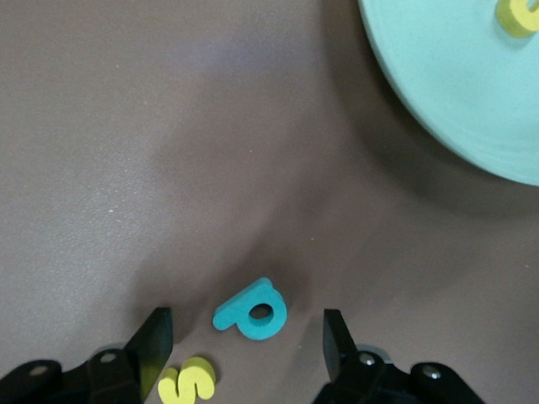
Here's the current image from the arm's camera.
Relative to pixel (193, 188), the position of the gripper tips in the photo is lower.
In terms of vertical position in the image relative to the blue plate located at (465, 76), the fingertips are further down.
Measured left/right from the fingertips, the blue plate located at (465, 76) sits 0.102 metres to the right.
